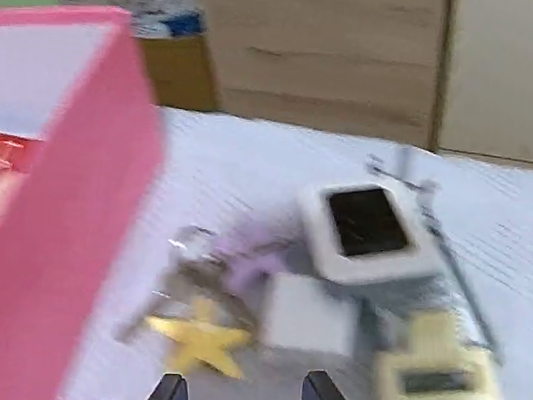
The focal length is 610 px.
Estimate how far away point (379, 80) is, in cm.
111.0
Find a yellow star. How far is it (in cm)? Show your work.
Location: (202, 340)
Edge pixels: (159, 332), (248, 340)
Apparent size = √((248 - 159)² + (340 - 332)²) = 89 px
Actual size ≈ 4.5 cm
Distance from the camera = focal length × actual size / apparent size = 610 × 4.5 / 89 = 30.8 cm
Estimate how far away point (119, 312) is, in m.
0.327
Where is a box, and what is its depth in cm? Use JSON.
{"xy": [36, 255], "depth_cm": 26.4}
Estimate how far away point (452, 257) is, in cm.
32.5
